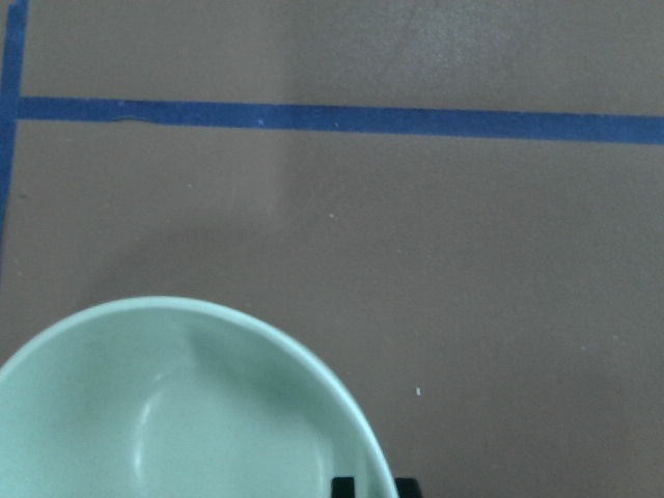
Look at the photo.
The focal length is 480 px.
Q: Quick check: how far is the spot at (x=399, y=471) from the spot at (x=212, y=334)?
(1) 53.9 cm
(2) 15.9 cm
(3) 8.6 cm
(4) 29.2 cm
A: 3
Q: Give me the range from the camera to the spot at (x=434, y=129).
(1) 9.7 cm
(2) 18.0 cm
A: 2
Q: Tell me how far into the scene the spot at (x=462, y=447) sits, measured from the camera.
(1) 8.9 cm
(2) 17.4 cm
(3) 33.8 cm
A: 2
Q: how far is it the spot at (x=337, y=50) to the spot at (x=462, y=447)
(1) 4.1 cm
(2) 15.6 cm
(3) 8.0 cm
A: 2
